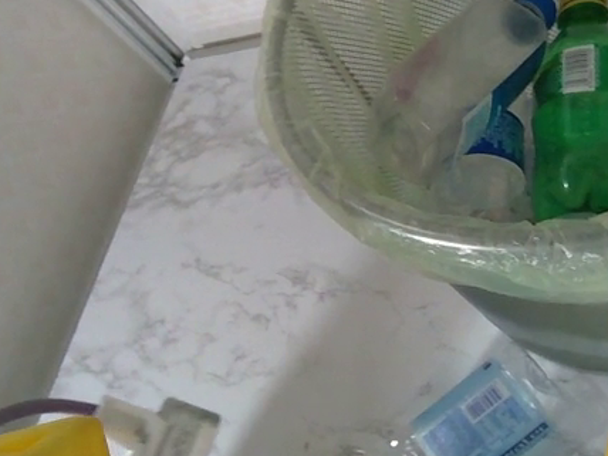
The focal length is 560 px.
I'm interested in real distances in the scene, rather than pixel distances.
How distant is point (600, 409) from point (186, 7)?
730 mm

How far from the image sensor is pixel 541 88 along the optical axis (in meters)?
0.327

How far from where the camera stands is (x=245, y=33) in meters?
0.832

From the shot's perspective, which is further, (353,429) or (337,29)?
(353,429)

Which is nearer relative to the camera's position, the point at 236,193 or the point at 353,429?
the point at 353,429

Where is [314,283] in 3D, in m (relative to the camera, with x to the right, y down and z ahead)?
(0.011, 0.055, 0.554)

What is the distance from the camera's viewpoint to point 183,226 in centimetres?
69.5

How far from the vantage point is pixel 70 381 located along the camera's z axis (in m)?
0.675

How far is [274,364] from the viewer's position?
0.535 metres

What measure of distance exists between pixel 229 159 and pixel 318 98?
1.416 feet

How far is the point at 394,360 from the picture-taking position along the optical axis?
0.474m

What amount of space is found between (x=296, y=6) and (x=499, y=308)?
0.678 ft

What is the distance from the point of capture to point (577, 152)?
29.6 cm

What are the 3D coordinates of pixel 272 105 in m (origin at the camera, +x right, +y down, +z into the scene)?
(-0.014, -0.056, 0.257)

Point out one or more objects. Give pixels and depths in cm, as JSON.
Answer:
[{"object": "bin", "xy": [313, 159], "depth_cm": 22.8}]

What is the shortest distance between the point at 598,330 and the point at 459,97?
15.3 centimetres

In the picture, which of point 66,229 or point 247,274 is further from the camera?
point 66,229

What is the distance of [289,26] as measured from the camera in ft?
0.934
